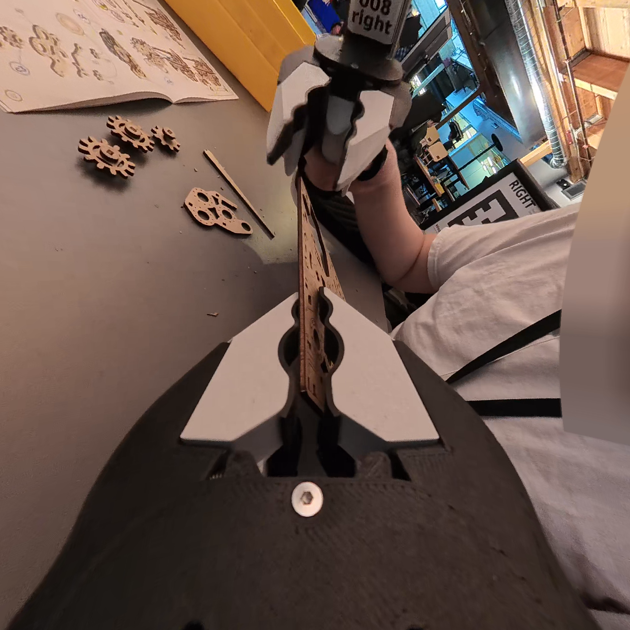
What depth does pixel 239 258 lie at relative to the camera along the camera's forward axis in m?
0.234

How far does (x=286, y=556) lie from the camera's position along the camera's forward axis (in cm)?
4.3

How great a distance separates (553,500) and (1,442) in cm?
34.2

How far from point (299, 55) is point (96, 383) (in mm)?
255

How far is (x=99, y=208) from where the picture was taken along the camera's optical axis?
0.163 metres

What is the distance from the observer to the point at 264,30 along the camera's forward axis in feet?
1.163

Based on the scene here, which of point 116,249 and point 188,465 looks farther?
point 116,249

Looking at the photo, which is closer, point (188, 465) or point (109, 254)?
point (188, 465)

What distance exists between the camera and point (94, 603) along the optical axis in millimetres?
39

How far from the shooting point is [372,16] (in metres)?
0.202

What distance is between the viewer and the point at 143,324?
0.151 metres

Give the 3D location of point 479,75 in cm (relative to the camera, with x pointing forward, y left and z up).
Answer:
(494.6, -307.7, 448.1)

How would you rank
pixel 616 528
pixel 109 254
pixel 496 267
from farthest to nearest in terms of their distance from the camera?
pixel 496 267 → pixel 616 528 → pixel 109 254

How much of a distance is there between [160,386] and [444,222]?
920 mm

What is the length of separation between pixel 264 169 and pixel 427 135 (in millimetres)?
5280

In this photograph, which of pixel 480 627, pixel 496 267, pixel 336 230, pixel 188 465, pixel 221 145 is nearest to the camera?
pixel 480 627

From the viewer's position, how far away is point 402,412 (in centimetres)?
7.0

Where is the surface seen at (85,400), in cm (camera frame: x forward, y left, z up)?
(12.0, 10.3, -3.8)

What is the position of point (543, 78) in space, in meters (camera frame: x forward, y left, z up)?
(4.358, -3.778, 3.901)

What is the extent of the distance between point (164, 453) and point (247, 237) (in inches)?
8.75

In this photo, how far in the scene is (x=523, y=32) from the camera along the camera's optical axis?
4112 millimetres

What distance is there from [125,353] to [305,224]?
0.408 ft

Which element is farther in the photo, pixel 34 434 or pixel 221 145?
pixel 221 145
